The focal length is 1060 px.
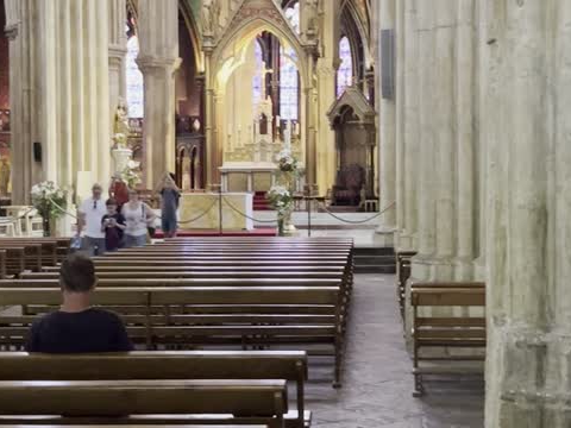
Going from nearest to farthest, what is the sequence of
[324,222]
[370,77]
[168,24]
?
[324,222], [168,24], [370,77]

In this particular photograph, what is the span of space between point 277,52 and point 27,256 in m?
35.3

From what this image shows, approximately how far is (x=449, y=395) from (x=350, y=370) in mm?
1236

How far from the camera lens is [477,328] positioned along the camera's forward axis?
844 cm

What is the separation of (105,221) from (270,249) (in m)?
2.62

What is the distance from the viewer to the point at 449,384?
8.53m

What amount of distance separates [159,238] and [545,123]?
2042 centimetres

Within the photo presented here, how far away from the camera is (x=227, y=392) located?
161 inches

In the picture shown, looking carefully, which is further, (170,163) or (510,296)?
(170,163)

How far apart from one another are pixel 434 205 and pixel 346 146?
80.7 feet

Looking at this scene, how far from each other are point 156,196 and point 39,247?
16.2 m

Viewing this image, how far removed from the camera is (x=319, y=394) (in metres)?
8.03

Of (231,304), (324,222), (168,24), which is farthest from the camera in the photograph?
(168,24)

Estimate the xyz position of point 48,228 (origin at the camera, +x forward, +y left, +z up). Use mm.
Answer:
(24272, 5431, -340)

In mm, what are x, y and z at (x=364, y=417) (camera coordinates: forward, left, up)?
(7177, -537, -1386)

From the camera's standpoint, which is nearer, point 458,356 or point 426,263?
point 458,356

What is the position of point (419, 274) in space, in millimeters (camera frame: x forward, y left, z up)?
(11545, -1463, -657)

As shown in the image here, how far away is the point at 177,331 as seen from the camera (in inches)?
331

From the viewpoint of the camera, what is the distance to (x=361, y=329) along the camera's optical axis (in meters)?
11.7

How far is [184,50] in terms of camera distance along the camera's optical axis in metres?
49.1

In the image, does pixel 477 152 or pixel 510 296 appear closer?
pixel 510 296

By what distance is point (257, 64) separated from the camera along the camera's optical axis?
48238 mm

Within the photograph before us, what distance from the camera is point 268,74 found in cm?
4811
